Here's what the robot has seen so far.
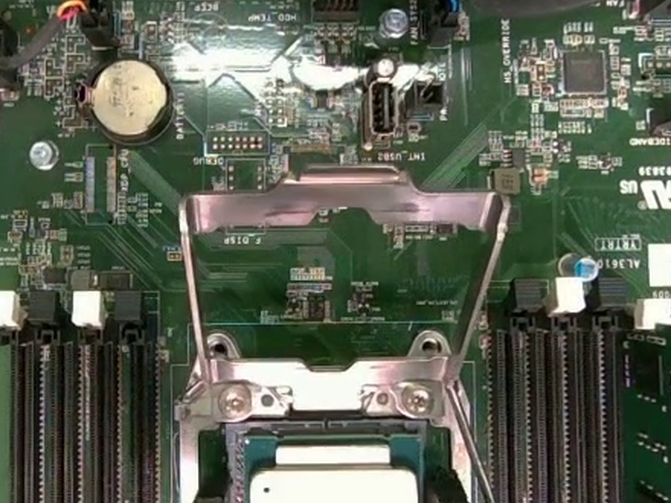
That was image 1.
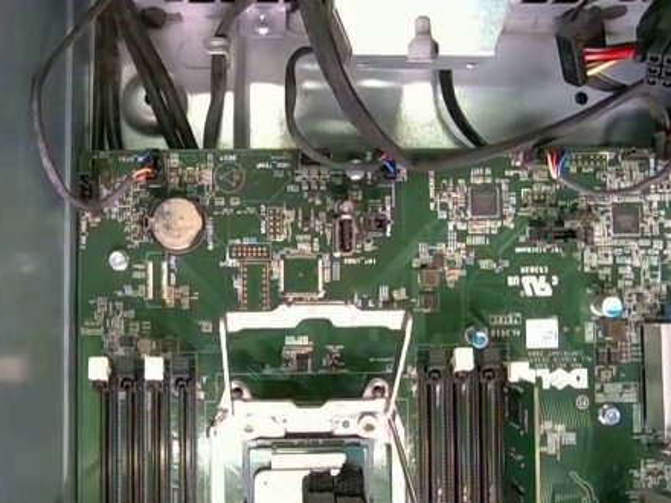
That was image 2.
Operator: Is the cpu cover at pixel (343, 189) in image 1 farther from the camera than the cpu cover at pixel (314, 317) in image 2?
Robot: No
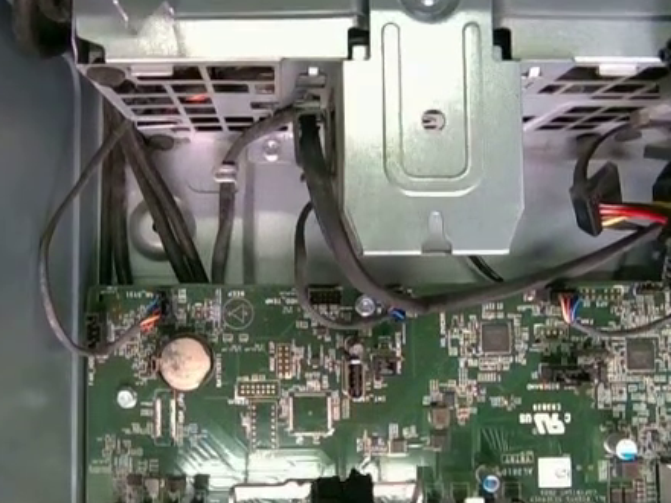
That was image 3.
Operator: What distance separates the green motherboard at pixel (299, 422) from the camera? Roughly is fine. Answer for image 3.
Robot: 24 cm
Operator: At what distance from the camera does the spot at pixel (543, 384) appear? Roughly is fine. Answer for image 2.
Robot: 25 cm
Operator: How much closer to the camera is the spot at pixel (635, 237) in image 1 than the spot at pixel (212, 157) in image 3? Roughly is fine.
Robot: 9 cm
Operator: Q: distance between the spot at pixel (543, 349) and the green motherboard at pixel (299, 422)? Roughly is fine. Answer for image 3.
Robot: 10 cm
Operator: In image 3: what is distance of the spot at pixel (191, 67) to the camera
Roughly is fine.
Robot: 17 cm
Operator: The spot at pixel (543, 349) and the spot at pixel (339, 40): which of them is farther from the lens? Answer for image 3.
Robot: The spot at pixel (543, 349)
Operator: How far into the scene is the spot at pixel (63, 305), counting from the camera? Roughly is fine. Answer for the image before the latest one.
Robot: 22 cm
